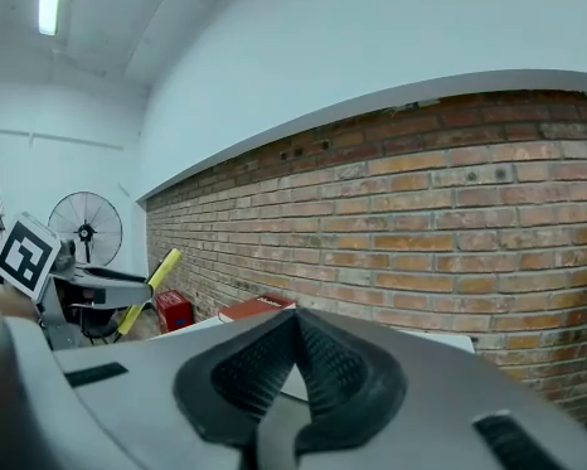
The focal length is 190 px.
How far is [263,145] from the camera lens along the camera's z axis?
78.1cm

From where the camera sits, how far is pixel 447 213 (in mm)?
415

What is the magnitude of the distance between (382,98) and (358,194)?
286 millimetres

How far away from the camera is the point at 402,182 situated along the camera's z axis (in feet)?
1.569

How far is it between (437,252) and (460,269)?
0.252 ft

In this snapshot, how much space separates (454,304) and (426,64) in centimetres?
62.1

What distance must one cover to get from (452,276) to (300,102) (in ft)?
2.195

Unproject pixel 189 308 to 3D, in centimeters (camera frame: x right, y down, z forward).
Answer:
(-74.3, 53.9, 126.6)

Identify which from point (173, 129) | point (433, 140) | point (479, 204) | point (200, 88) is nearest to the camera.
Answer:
point (479, 204)

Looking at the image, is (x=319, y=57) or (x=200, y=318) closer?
(x=319, y=57)

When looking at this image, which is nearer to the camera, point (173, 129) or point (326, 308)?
point (326, 308)

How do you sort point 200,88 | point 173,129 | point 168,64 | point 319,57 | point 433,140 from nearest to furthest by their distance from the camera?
point 433,140
point 319,57
point 200,88
point 173,129
point 168,64

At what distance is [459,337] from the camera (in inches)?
15.52

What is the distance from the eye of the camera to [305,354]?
0.330 ft

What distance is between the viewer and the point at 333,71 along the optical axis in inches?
16.70

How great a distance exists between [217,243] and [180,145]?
0.675 metres

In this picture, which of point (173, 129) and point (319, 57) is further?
point (173, 129)

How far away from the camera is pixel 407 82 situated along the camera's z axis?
0.321 metres

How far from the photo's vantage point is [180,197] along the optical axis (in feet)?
4.342

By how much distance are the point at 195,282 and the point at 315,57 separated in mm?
1384

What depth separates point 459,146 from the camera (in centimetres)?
37.1

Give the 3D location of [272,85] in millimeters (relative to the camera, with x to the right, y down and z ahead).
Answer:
(-81, -536, 559)

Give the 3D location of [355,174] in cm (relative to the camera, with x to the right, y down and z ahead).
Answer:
(19.6, -18.7, 55.8)
